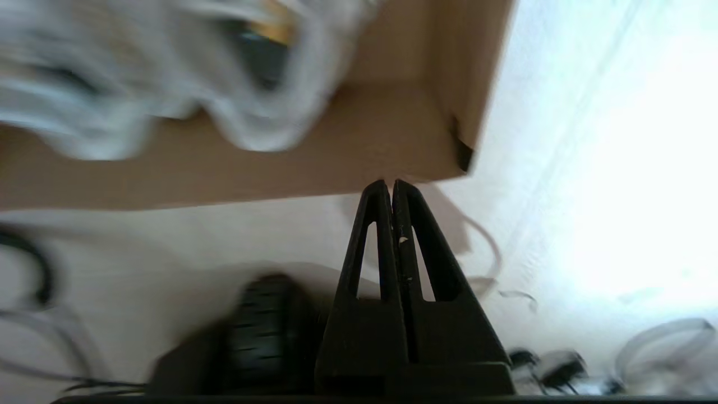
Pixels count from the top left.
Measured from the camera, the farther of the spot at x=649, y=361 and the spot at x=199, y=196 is the spot at x=649, y=361.
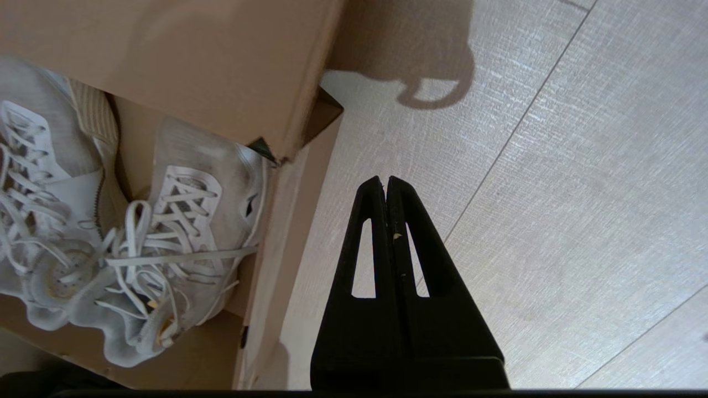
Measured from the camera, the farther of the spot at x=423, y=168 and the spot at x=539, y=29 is the spot at x=423, y=168.
